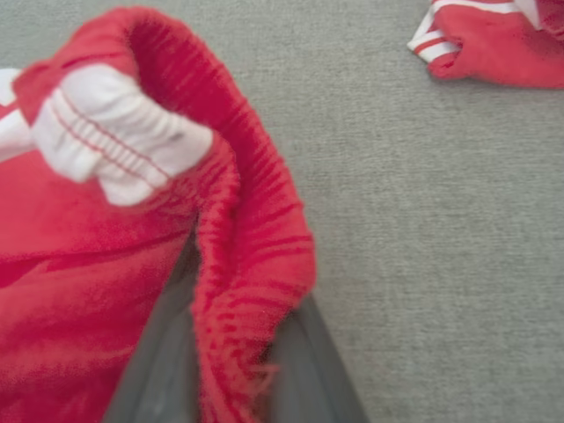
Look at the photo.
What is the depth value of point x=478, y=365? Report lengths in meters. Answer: 0.127 meters
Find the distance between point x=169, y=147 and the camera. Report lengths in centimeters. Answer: 7.9 centimeters
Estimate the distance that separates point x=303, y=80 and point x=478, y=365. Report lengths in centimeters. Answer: 12.7 centimeters
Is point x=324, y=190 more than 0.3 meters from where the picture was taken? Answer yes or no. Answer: no
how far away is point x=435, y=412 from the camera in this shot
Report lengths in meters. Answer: 0.121 meters
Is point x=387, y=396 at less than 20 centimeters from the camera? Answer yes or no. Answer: yes
